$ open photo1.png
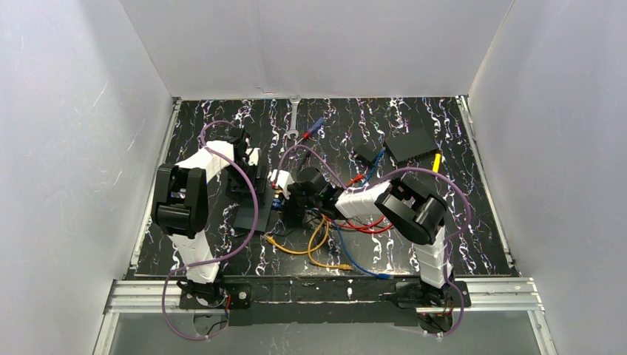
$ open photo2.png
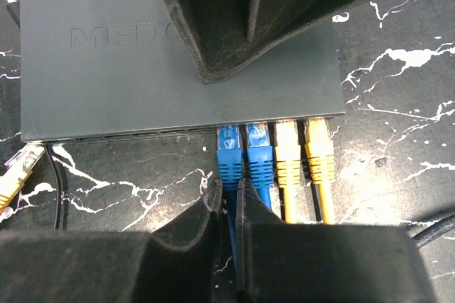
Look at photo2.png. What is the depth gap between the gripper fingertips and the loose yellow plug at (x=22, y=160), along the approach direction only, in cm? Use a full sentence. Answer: Along the gripper's pointing direction, the loose yellow plug at (x=22, y=160) lies ahead of the fingertips by 0.9 centimetres.
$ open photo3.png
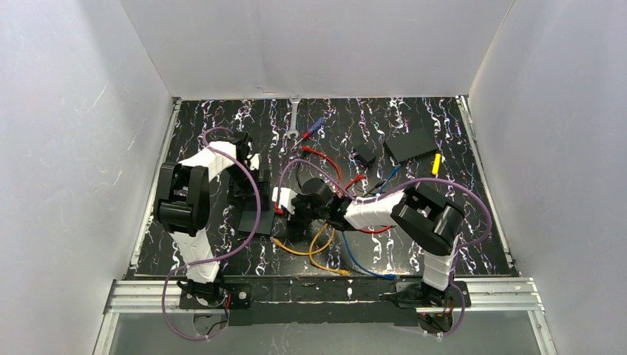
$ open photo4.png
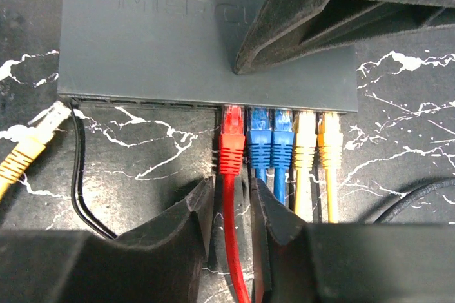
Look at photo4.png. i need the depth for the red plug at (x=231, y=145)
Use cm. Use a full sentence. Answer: The red plug at (x=231, y=145) sits 15.4 centimetres from the camera.
